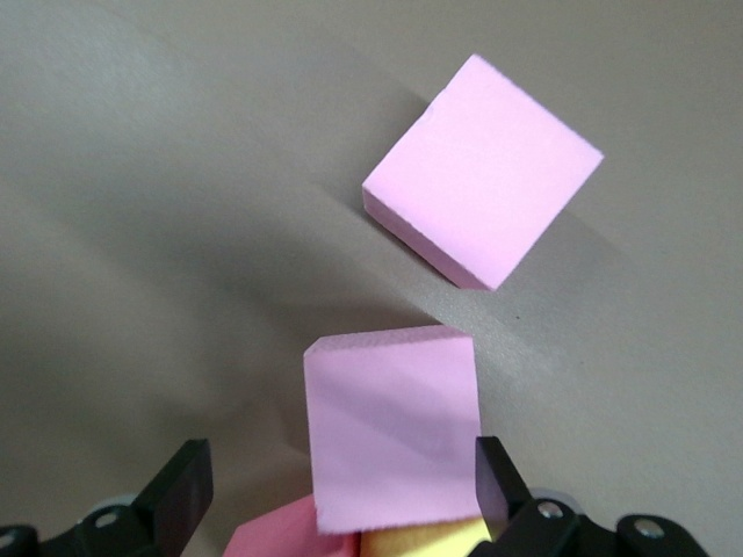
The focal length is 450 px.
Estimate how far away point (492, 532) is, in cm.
12.8
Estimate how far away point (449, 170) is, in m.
0.16
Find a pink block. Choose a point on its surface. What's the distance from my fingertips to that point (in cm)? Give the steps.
Where the fingertips would meet: at (344, 443), depth: about 16.4 cm
Pink block: at (470, 186), depth: about 15.7 cm
Forward = object depth - fingertip depth = 15.7 - 16.4 = -0.7 cm
Right of the fingertips: about 4.4 cm
Down from the fingertips: about -9.3 cm
Straight-line distance = sqrt(forward^2 + right^2 + down^2) = sqrt((-0.7)^2 + 4.4^2 + (-9.3)^2) = 10.3 cm
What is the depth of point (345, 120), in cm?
21.5
